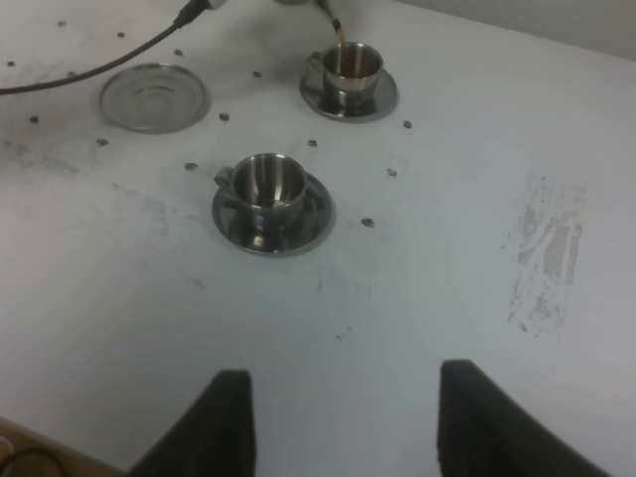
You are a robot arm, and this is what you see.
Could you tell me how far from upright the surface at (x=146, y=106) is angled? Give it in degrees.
89°
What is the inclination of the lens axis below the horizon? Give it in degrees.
49°
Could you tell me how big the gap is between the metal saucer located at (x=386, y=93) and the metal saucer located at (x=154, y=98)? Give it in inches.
3.4 inches
